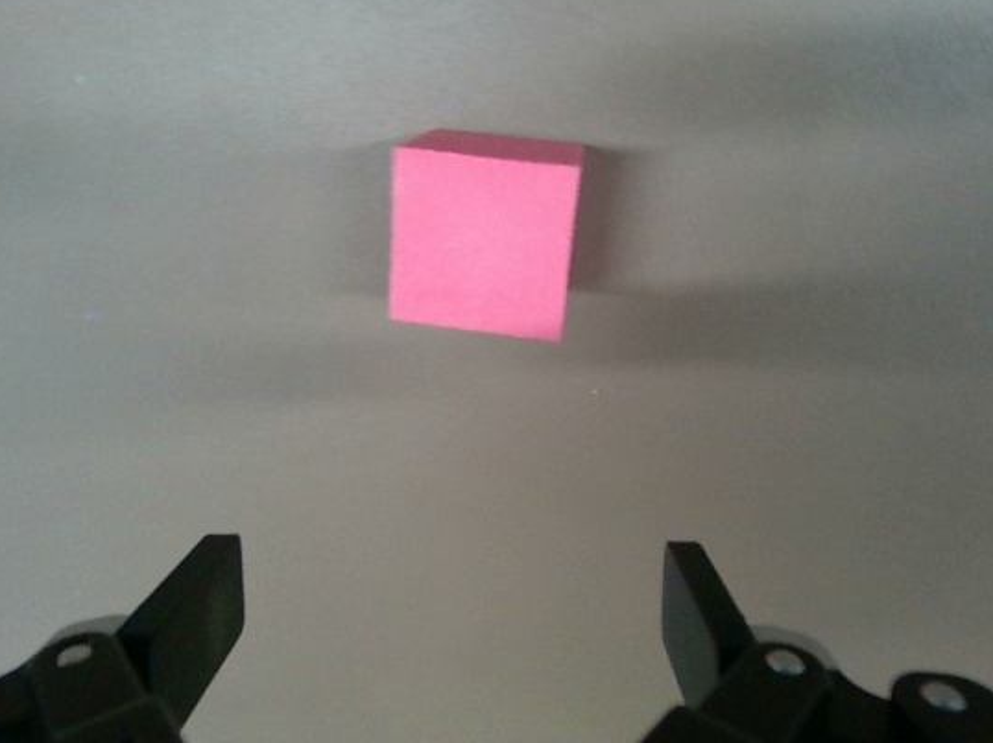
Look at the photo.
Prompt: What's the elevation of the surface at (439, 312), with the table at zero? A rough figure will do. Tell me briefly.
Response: Its height is 0.06 m.

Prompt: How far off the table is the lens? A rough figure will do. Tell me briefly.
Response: It's 0.28 m up.

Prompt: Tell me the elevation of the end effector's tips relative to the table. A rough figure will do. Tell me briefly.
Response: The tips are 0.15 m up.

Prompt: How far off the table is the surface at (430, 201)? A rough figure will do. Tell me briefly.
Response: It's 0.06 m up.

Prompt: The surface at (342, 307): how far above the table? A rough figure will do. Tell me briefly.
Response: Its height is 0.00 m.

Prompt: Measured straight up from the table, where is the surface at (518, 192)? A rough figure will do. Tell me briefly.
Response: It's 0.06 m up.

